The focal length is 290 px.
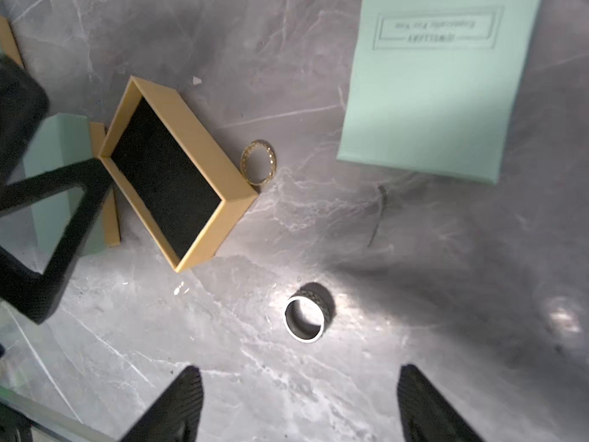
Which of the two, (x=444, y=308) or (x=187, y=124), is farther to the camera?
(x=187, y=124)

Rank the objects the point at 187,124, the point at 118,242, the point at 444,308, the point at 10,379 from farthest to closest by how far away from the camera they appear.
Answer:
the point at 10,379 > the point at 118,242 > the point at 187,124 > the point at 444,308

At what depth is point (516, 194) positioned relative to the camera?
9.7cm

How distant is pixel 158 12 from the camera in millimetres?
155

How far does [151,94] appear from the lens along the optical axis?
13.6cm

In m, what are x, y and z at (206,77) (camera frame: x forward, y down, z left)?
(0.146, -0.068, 0.045)

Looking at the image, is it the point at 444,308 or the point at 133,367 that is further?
the point at 133,367

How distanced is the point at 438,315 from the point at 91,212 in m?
0.17

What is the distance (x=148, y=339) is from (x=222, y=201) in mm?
135

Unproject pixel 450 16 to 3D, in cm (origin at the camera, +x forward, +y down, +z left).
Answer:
(8.7, -5.7, -4.7)

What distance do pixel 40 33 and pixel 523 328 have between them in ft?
1.08

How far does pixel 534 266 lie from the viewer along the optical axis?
0.321 feet

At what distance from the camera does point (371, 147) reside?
0.332 ft

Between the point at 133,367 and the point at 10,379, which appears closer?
the point at 133,367

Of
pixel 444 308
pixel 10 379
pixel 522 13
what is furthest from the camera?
pixel 10 379

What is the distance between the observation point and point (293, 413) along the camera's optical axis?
6.00 inches

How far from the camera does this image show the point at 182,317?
0.593ft

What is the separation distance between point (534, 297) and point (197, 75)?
170 millimetres

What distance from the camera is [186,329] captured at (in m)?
0.18

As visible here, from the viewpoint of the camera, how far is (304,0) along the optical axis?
0.390 ft

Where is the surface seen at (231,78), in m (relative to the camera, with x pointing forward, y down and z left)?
(0.140, -0.065, 0.031)

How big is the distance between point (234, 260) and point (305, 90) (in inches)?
3.42

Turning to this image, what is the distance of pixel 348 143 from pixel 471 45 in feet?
0.14
